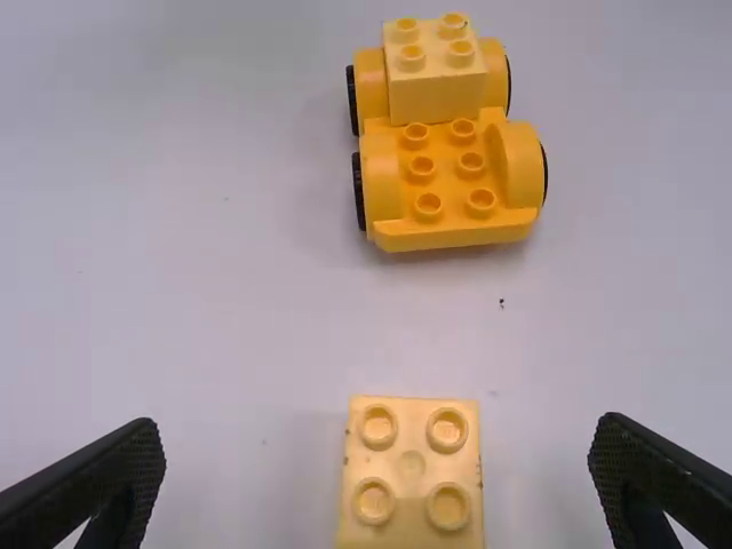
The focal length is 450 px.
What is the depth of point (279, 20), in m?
0.234
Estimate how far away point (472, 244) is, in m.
0.141
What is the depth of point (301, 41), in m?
0.223
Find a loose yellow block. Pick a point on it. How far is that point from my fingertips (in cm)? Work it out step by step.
Where the fingertips would meet: pixel (378, 440), depth ~ 9.5 cm
Loose yellow block: pixel (411, 486), depth ~ 9.9 cm
Forward = object depth - fingertip depth = 9.9 - 9.5 = 0.4 cm
Right of the fingertips ~ 0.7 cm
Down from the fingertips ~ 1.2 cm
Straight-line distance = sqrt(forward**2 + right**2 + down**2) = sqrt(0.4**2 + 0.7**2 + 1.2**2) = 1.4 cm
